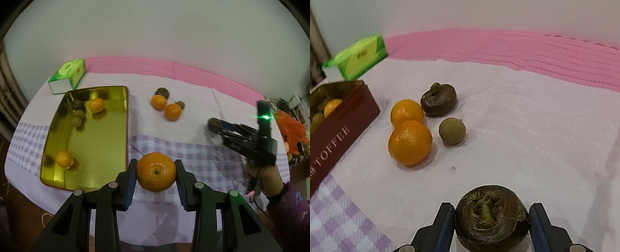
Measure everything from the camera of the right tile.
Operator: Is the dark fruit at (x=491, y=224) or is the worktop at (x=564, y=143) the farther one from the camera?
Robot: the worktop
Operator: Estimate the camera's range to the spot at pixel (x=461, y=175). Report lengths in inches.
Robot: Roughly 7 in from the viewpoint.
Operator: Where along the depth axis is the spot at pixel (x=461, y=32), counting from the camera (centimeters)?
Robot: It's roughly 47 cm from the lens.
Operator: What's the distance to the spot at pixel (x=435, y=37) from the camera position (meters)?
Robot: I'd say 0.48 m.
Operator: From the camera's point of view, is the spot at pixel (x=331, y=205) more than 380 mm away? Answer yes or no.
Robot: no
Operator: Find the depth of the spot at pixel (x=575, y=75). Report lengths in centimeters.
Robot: Roughly 25 cm from the viewpoint.
